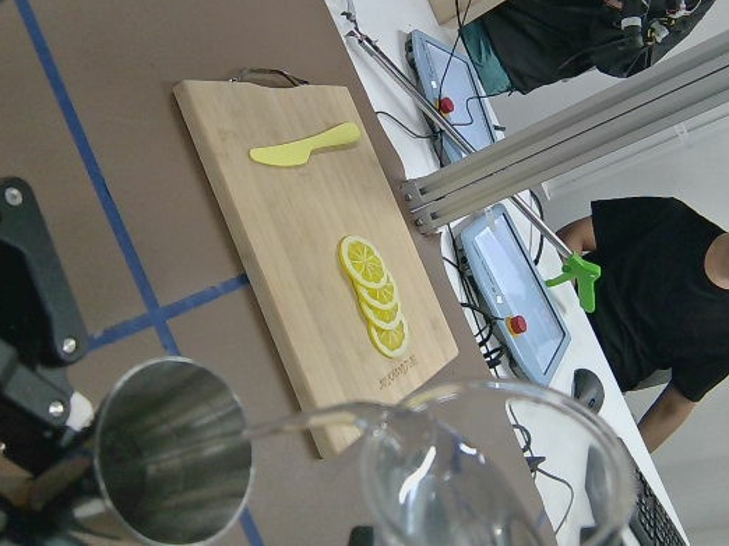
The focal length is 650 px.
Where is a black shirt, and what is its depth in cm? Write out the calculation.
Position in the image: (679, 295)
Opposite edges: (668, 199), (677, 386)
Size in the image = √((677 − 668)² + (386 − 199)²) = 187 px
True size ≈ 49.2 cm
Depth = focal length × true size ÷ size in the image = 650 × 49.2 ÷ 187 = 171.0 cm
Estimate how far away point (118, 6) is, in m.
0.526
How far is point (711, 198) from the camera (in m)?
2.448
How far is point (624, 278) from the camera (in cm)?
169.7
